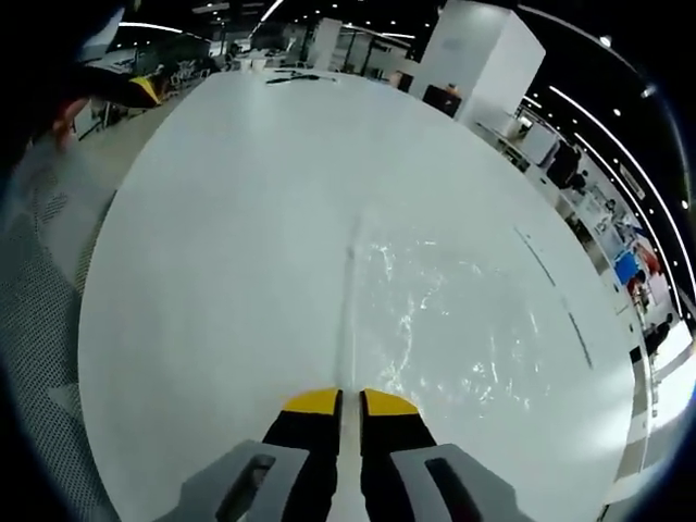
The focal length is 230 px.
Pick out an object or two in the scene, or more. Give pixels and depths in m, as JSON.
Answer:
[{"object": "bag", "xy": [458, 326], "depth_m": 0.172}]

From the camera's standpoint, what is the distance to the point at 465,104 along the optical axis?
5.638 feet

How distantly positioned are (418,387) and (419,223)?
167mm

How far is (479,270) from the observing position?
22.0 centimetres

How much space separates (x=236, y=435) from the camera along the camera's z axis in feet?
0.306

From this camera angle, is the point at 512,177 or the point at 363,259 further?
the point at 512,177

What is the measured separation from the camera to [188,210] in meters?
0.167

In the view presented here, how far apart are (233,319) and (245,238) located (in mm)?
68

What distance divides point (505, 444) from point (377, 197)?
0.275 meters

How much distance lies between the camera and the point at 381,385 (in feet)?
0.433

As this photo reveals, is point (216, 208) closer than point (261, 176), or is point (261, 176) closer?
point (216, 208)

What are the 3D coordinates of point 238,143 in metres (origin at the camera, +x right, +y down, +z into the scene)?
(-0.153, -0.188, 0.250)

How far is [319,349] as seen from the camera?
5.34 inches

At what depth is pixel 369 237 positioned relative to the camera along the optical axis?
201mm

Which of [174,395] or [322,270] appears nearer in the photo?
[174,395]

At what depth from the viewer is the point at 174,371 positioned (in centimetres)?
10.0

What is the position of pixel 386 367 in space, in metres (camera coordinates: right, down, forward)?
(0.024, 0.057, 0.140)

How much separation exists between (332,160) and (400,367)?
9.89 inches
